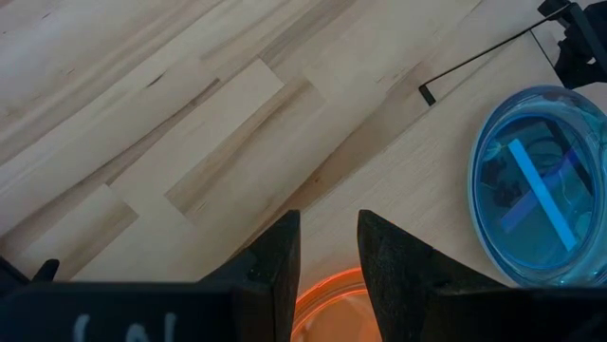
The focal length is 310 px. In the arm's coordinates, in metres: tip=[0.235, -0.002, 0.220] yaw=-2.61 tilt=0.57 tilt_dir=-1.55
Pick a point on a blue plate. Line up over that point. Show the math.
Blue plate: at (541, 185)
Spot straight below the gripper: (253, 221)
Error right in the picture ~ 0.204 m
Error up in the picture ~ 0.026 m
Picture right, in the arm's axes = (cos(yaw), sin(yaw)) = (cos(-2.61), sin(-2.61)) = (-0.862, -0.507)
Picture up, in the arm's axes = (-sin(yaw), cos(yaw)) = (0.507, -0.862)
Move = error right * picture right + error up * picture up = 0.204 * (-0.862, -0.507) + 0.026 * (0.507, -0.862) = (-0.163, -0.126) m
Goal = tip + move = (0.235, -0.002) + (-0.163, -0.126) = (0.072, -0.128) m
Distance to move = sqrt((-0.163)**2 + (-0.126)**2) = 0.206 m
Lined up before the move (within 0.02 m)? 0.206 >= 0.02, so no
